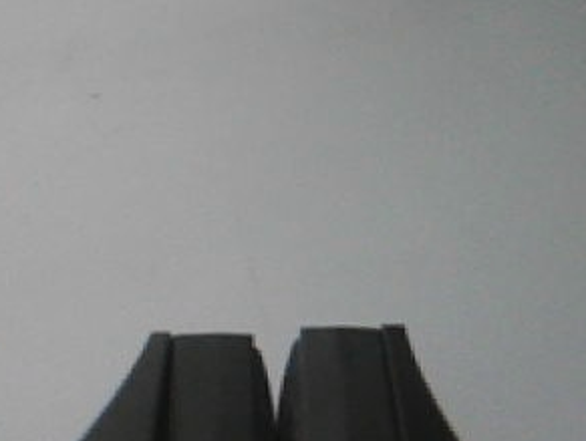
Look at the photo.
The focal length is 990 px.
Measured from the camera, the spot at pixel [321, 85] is 2.15 metres away.
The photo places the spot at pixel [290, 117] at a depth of 2.04 metres.
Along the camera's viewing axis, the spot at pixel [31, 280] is 1.68 metres out.
